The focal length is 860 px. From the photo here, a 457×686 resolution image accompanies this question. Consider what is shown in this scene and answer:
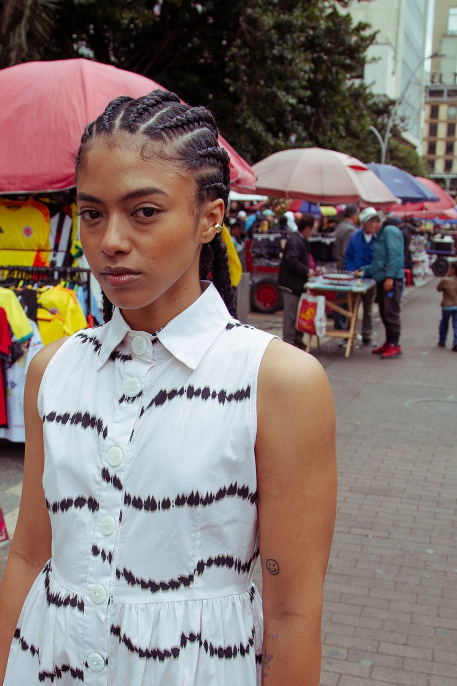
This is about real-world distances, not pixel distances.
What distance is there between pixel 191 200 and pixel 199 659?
70cm

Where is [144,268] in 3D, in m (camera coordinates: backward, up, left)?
(-1.29, 0.11, 0.13)

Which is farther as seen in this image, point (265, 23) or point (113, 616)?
point (265, 23)

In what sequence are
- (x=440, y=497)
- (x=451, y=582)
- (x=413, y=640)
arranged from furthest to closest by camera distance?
(x=440, y=497), (x=451, y=582), (x=413, y=640)

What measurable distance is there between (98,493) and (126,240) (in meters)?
0.39

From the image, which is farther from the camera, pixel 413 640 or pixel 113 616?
pixel 413 640

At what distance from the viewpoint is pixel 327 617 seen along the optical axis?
4339 millimetres

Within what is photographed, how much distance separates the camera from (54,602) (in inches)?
54.1

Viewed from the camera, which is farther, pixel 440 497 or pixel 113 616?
pixel 440 497

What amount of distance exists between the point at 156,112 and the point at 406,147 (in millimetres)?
76780

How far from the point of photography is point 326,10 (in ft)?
74.7

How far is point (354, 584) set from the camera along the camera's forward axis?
188 inches

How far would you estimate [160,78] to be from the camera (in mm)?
20834

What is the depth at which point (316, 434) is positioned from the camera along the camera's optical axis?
1264mm

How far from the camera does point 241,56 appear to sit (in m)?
18.2

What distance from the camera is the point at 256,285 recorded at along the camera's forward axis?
1605cm

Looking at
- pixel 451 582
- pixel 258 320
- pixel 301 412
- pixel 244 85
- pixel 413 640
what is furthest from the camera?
pixel 244 85

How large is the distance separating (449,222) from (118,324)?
177 feet

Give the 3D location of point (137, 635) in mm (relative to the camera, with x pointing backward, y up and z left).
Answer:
(-1272, -447, 137)

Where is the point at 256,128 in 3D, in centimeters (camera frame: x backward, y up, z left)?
(-1795, 425, -52)

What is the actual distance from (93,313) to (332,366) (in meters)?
5.60

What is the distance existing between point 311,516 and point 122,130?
2.09 ft

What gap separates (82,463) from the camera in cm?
134
